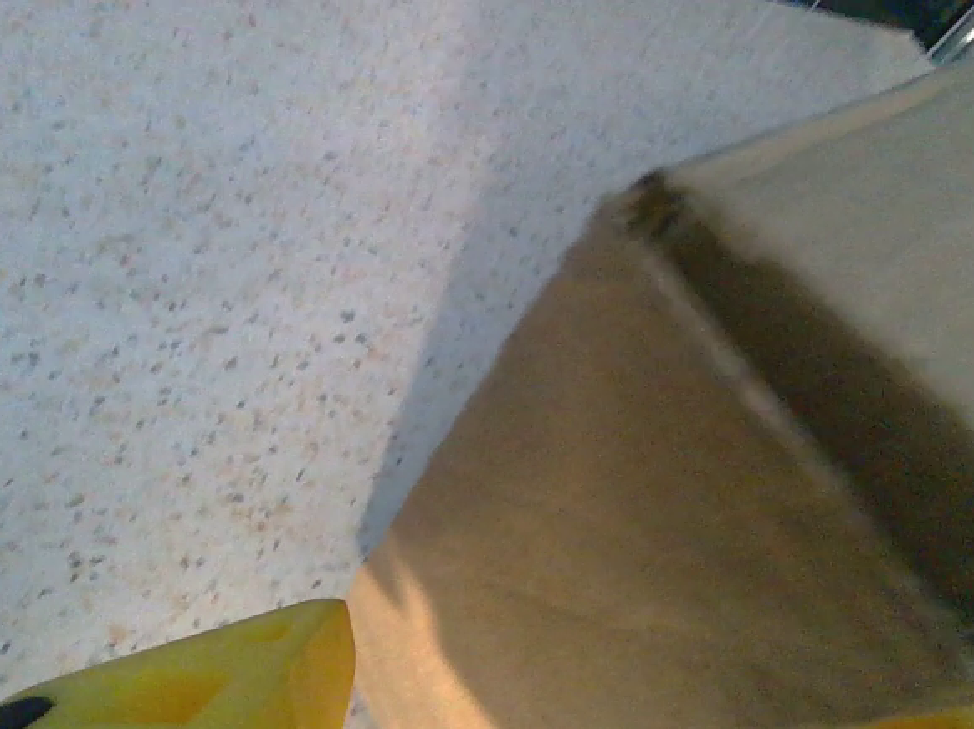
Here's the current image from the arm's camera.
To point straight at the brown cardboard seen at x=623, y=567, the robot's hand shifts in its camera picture up.
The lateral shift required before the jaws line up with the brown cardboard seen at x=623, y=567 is 0.9 centimeters right.
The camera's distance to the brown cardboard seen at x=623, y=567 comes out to 5.9 centimeters.
